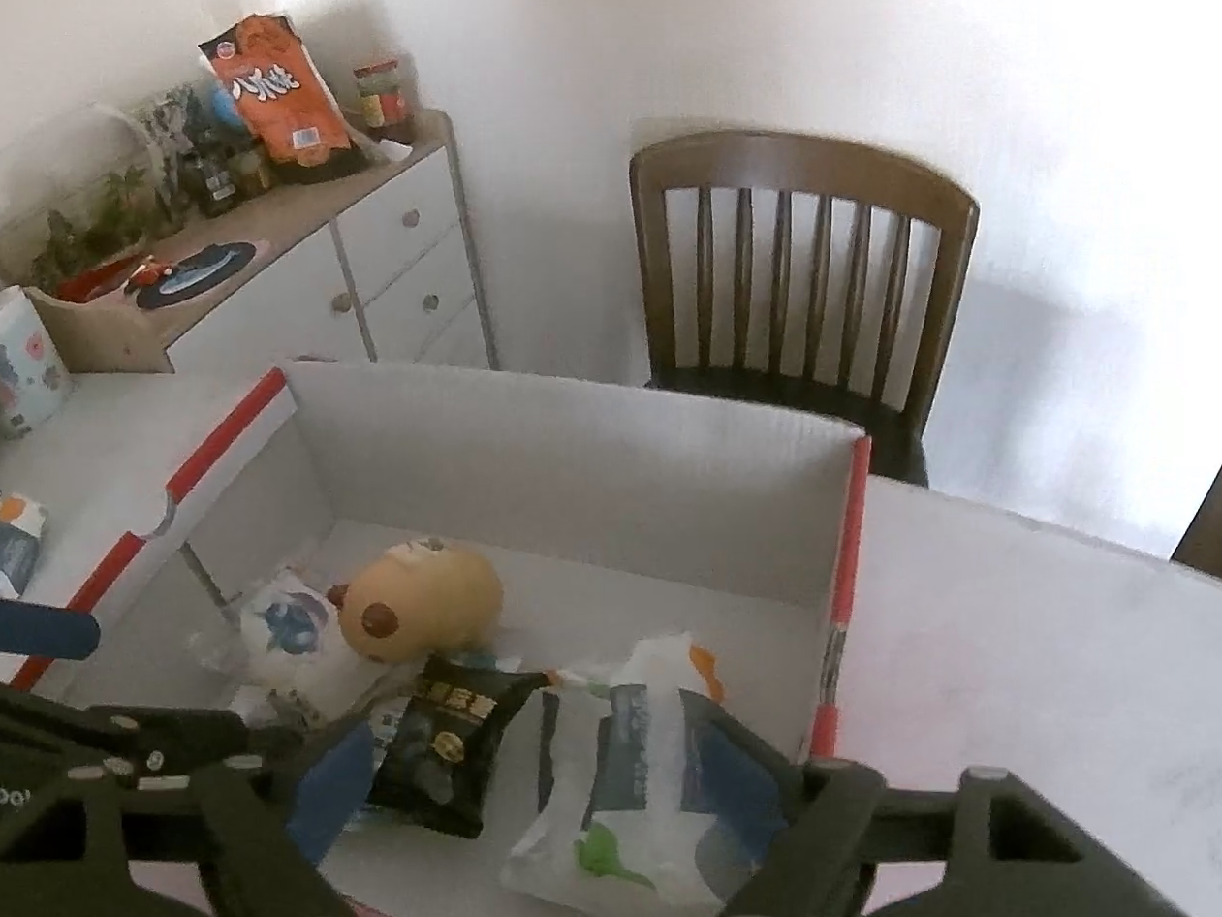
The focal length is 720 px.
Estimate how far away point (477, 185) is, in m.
1.000
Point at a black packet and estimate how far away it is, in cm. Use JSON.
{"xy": [435, 775], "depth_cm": 24.7}
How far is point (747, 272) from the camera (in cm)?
91.8
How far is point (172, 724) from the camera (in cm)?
16.4
